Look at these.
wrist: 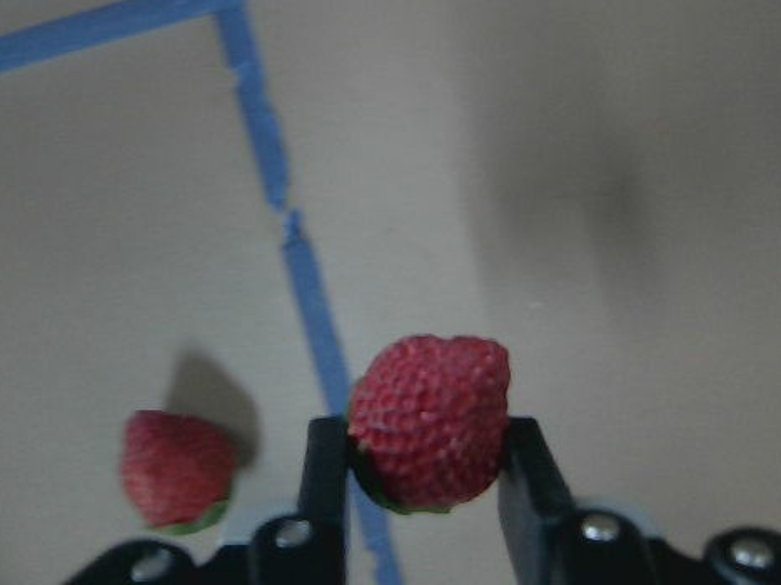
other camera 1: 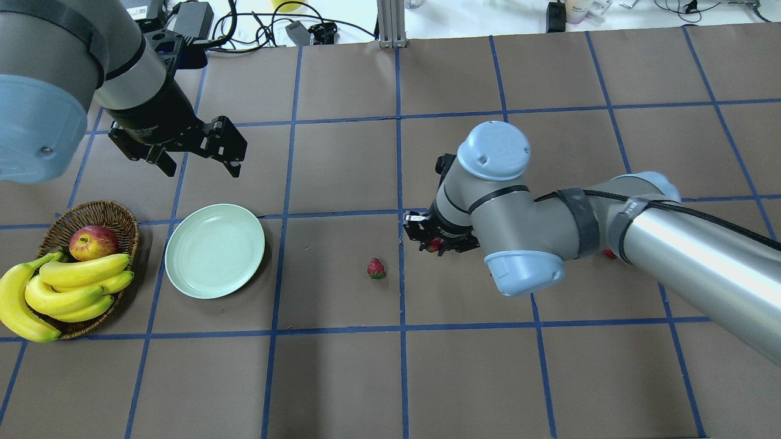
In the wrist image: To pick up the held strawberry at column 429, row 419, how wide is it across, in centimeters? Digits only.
2.9
